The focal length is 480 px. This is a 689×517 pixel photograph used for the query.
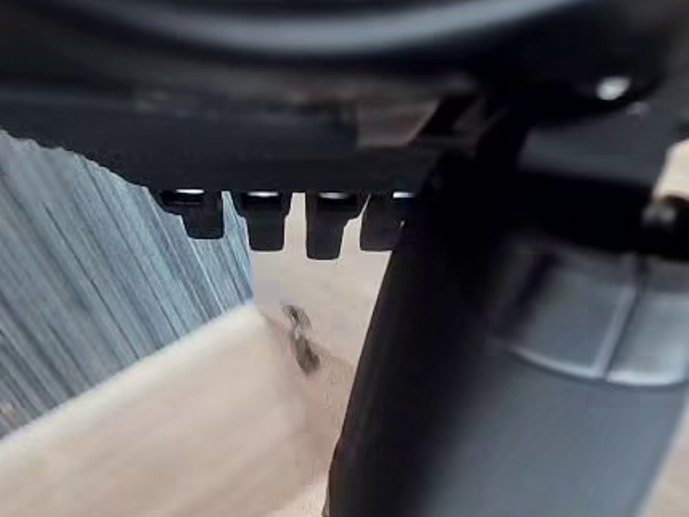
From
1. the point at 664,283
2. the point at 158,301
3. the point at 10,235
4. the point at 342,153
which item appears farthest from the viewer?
the point at 158,301

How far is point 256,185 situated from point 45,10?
4.6 centimetres

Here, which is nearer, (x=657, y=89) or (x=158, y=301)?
(x=657, y=89)

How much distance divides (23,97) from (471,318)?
47 millimetres

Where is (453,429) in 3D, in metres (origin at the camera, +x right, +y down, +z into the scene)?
(0.010, 0.016, 0.043)

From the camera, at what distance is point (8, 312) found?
52.7 cm

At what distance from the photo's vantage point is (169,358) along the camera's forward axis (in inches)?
24.81

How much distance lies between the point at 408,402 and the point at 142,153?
0.047m

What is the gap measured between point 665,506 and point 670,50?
31.4 centimetres

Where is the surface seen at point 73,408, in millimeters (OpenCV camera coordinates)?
(-350, 193, 573)

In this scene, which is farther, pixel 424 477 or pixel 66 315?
pixel 66 315

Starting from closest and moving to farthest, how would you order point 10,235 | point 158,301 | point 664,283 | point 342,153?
point 664,283 → point 342,153 → point 10,235 → point 158,301

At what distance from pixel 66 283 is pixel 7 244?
0.251 feet

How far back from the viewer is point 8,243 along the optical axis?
516 millimetres

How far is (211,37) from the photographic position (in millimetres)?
42

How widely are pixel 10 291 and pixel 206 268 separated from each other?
24.1 centimetres

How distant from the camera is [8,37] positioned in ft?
0.134

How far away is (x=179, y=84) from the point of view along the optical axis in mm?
45

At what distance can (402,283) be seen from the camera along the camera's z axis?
5.2 centimetres

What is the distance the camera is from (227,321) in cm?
67.9

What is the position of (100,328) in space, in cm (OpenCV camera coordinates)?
(-31.9, 9.1, 59.3)

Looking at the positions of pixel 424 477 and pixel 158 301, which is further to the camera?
pixel 158 301

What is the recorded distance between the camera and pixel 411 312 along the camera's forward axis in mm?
48
